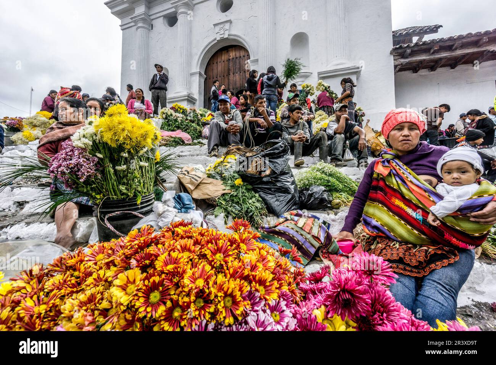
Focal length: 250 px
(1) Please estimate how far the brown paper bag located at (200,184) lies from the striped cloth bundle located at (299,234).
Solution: Estimated: 3.2 feet.
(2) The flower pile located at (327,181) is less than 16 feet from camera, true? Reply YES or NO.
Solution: YES
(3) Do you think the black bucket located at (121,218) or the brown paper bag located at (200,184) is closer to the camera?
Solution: Pretty sure it's the black bucket.
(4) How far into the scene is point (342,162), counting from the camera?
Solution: Estimated at 10.3 feet.
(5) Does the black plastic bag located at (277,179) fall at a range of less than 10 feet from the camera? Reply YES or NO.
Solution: YES
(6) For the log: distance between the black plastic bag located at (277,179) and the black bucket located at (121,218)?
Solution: They're about 3.9 feet apart.
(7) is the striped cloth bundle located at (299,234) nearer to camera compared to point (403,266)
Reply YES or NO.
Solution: NO
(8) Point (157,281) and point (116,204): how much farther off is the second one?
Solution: Roughly 2.4 feet farther from the camera.
